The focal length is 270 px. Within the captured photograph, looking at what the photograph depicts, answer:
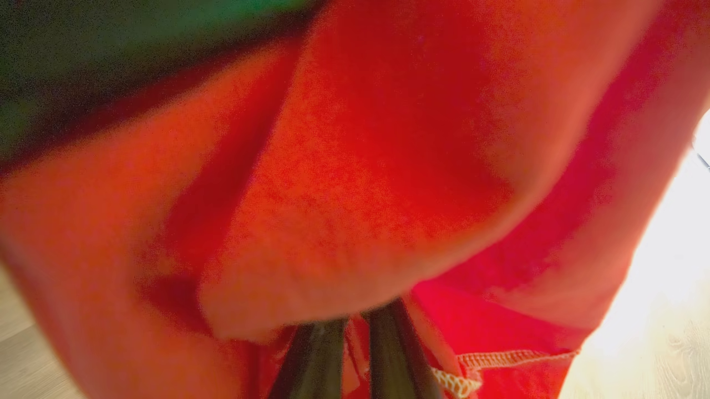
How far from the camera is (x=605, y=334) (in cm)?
64.7

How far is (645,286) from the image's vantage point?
0.771 metres

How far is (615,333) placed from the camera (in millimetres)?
647

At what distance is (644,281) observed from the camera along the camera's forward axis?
2.590ft

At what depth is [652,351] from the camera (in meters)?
0.602

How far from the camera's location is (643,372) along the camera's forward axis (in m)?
0.561

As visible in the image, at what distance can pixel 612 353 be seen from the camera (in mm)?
603

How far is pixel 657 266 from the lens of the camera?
0.835 meters
